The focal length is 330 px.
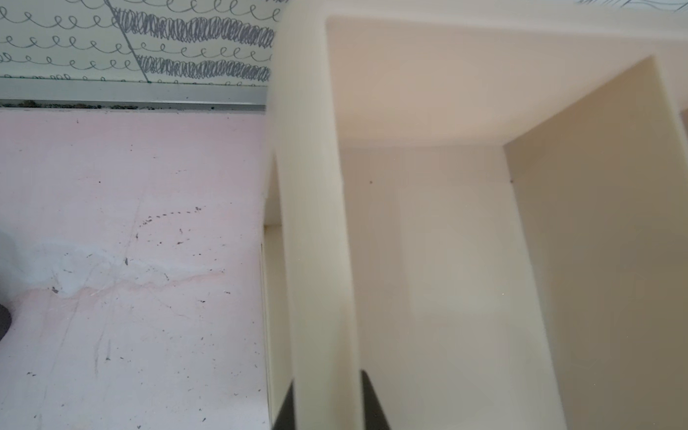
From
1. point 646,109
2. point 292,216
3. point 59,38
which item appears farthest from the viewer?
point 59,38

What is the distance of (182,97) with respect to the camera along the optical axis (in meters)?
0.34

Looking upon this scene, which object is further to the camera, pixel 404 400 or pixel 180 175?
pixel 180 175

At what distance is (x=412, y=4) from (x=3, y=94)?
411 mm

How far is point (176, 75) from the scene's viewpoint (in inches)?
13.23

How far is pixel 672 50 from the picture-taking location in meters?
0.11

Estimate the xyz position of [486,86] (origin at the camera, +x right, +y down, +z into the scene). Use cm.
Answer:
(4.8, -4.1, 11.3)

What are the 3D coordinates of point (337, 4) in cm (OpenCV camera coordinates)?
(-0.2, -4.6, 7.6)

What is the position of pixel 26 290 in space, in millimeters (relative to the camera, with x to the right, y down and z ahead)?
(-266, 59, 267)

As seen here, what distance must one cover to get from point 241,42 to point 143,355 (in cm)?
27.8

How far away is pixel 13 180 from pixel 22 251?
0.201 ft

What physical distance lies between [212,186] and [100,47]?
5.93 inches

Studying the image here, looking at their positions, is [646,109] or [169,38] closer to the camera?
[646,109]

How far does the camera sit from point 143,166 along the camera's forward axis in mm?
309

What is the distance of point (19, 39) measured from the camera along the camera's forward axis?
0.876 feet

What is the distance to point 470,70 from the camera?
0.10 m

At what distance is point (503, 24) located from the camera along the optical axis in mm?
88

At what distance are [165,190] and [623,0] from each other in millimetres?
462

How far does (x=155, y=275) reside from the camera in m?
0.29

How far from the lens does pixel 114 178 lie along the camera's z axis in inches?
11.83

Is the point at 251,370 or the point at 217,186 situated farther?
the point at 217,186

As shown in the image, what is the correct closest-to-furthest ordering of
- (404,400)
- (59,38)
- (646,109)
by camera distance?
(646,109) < (404,400) < (59,38)

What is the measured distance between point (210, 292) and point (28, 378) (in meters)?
0.15
